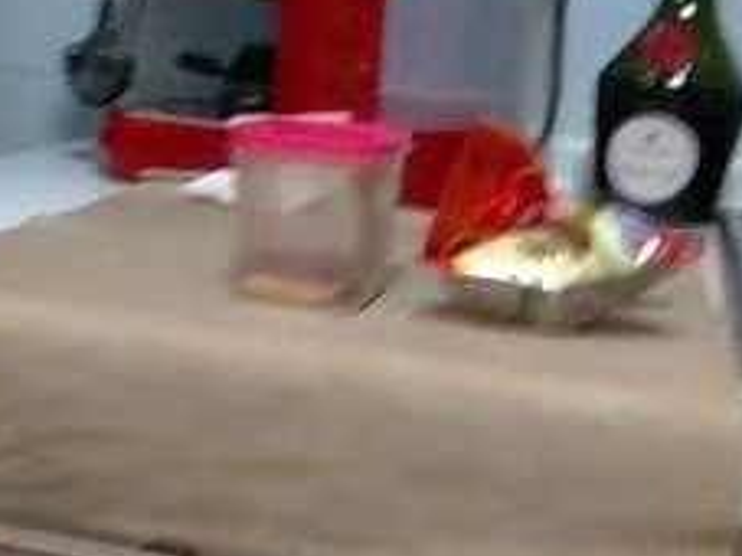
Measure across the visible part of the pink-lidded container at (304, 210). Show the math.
True span ~ 5.9 cm
Opposite edges: (240, 205), (390, 217)
Span in pixels = sqrt((390 - 240)**2 + (217 - 205)**2) = 150 px
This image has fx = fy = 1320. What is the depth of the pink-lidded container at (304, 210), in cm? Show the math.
Depth = focal length * true span / span in pixels = 1320 * 5.9 / 150 = 51.9 cm
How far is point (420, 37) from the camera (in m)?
0.753
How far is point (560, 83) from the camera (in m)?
0.924
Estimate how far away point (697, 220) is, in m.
0.846
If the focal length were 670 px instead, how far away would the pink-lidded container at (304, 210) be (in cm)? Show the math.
Depth = focal length * true span / span in pixels = 670 * 5.9 / 150 = 26.4 cm
